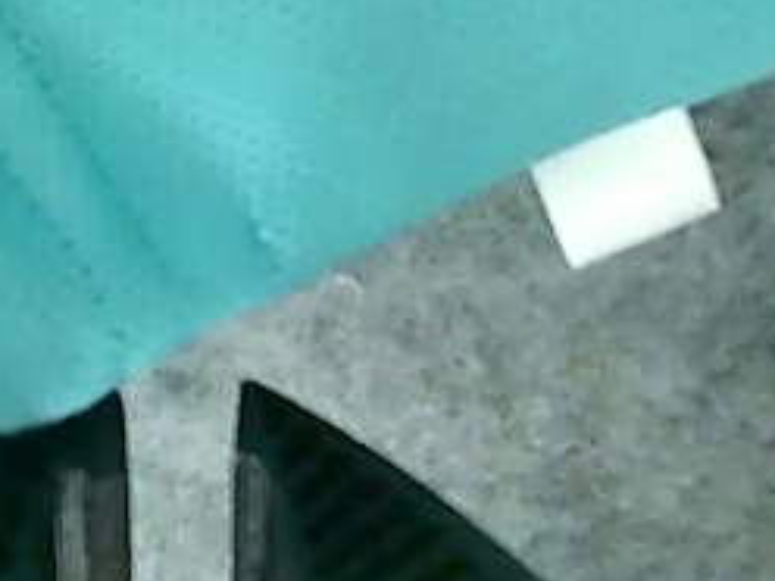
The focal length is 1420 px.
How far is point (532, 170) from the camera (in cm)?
12.6
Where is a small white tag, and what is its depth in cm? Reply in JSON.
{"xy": [620, 185], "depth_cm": 12.7}
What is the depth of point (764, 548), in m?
0.156
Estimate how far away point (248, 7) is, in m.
0.116
